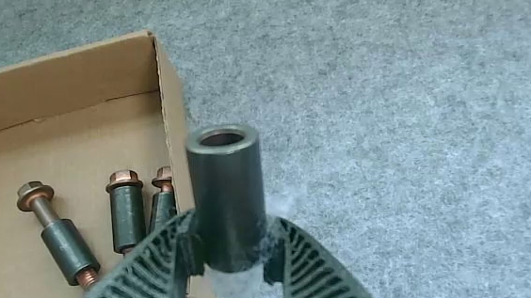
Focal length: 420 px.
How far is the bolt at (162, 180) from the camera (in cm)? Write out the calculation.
Real size ≈ 1.3 cm
Opposite edges: (162, 166), (162, 191)
Size in the image = 191 − 166 = 25 px
Depth = focal length × real size ÷ size in the image = 420 × 1.3 ÷ 25 = 21.8 cm
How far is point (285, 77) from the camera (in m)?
0.269
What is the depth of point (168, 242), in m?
0.108
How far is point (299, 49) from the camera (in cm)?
27.6
